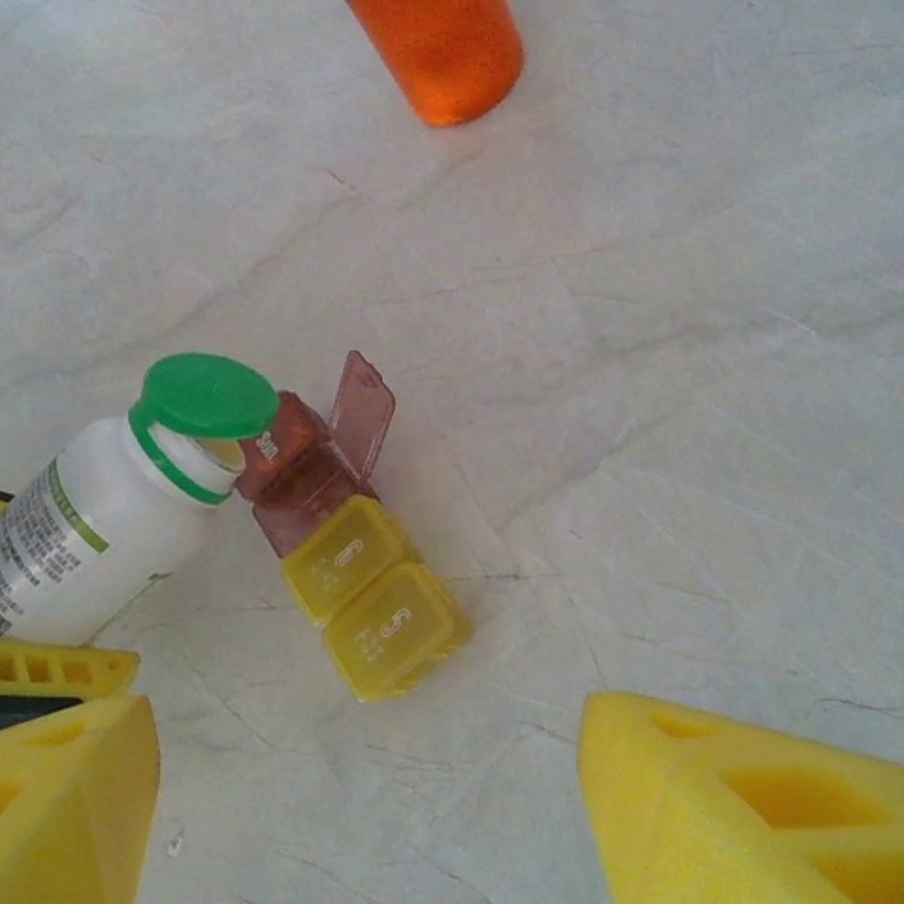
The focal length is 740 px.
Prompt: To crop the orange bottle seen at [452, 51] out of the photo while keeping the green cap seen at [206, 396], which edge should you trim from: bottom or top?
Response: Top

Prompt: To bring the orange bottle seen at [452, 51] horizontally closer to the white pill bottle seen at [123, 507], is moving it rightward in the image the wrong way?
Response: Yes

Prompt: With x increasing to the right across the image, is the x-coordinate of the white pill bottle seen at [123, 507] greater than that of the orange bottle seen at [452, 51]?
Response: No

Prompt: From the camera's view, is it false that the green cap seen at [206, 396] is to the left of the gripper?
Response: No

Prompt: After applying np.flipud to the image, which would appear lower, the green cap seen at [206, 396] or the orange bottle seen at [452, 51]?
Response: The orange bottle

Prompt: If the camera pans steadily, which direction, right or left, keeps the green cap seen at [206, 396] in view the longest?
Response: Left

